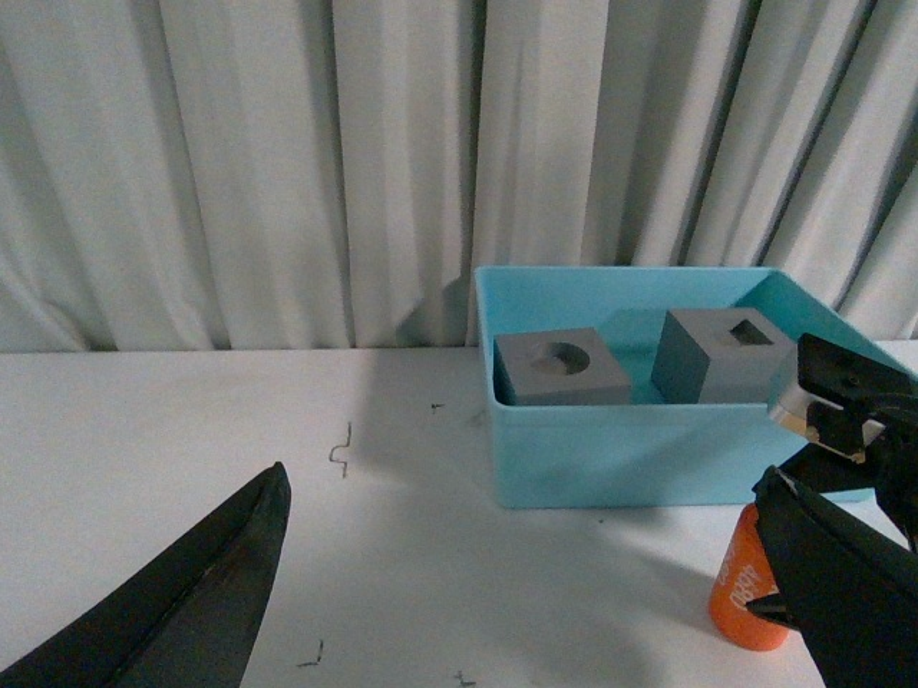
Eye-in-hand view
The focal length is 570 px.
How long is a straight line from the fingertips to the blue box at pixel x=631, y=446?
1) 32 cm
2) 16 cm
1) 32 cm
For alignment with the cylinder at pixel x=745, y=594, is a rightward move of the end effector required?
1) Yes
2) No
1) Yes
What is the forward (approach-axis) distance from the jaw tips to the cylinder at pixel x=745, y=594?
1) 13 cm
2) 23 cm
1) 13 cm
